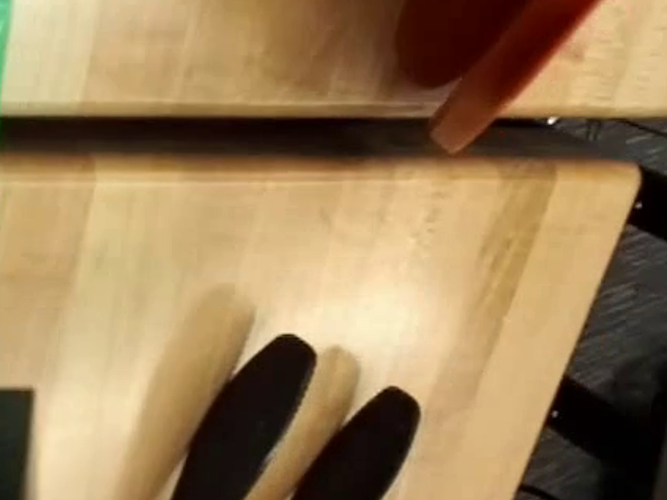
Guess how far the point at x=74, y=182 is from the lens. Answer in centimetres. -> Approximately 28.4 cm.
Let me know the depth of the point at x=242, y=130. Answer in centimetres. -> Approximately 32.7 cm.
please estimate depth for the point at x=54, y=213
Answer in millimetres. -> Approximately 283 mm.
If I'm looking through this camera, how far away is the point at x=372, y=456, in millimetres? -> Approximately 386 mm.
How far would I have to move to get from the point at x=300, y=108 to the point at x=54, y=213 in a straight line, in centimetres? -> Approximately 7.8 cm.
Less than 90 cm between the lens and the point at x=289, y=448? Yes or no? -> Yes.
